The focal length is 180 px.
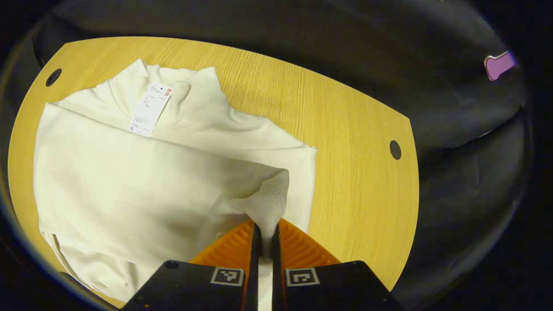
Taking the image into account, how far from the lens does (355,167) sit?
299 mm

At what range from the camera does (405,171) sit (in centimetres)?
35.2

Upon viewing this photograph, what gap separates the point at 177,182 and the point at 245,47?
273 millimetres

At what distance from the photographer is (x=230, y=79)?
26.0cm

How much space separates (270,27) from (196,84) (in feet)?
0.506

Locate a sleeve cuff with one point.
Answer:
(269,202)

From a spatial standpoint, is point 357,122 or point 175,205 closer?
point 175,205

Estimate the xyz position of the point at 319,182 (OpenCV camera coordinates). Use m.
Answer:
(0.065, 0.046, 0.268)

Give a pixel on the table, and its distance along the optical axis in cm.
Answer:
[357, 189], 28.9 cm

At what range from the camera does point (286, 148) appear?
0.251m

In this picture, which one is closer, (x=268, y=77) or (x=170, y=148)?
(x=170, y=148)

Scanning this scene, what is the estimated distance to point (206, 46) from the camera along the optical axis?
10.11 inches

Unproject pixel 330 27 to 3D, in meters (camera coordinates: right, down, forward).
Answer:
(0.085, -0.218, 0.199)

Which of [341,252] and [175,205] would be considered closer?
[175,205]

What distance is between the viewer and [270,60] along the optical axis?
29.4 centimetres

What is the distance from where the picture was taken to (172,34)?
21.0cm

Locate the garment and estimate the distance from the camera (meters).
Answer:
(136, 189), 0.169 meters

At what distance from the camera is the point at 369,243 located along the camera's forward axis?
0.270 meters

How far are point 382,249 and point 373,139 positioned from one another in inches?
10.38

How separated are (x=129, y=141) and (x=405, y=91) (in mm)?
523
